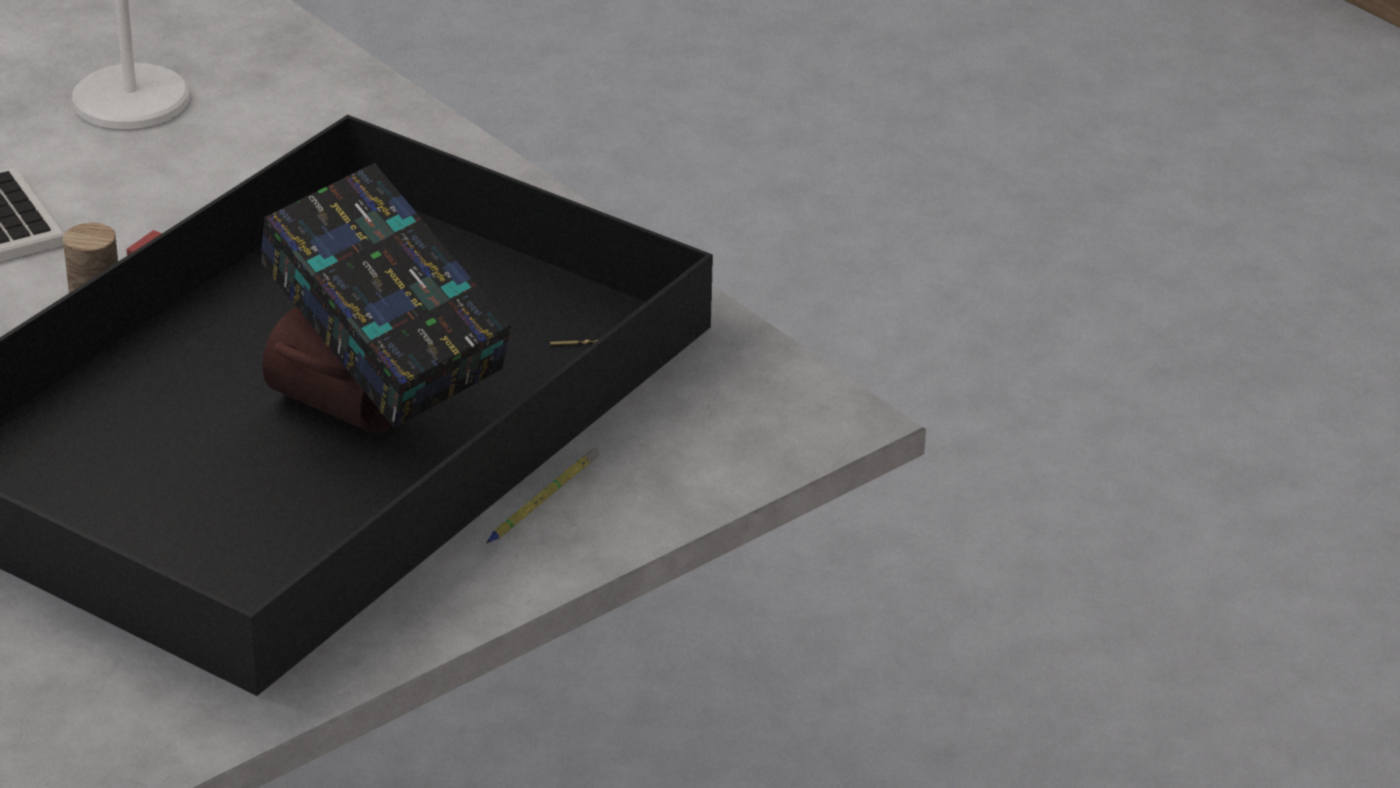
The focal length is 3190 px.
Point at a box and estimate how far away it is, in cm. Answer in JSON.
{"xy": [384, 294], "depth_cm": 253.1}
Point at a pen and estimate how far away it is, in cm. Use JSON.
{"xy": [543, 495], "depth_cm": 254.5}
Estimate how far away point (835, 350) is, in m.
3.881
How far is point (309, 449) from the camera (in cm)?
259.5
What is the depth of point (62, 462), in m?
2.573
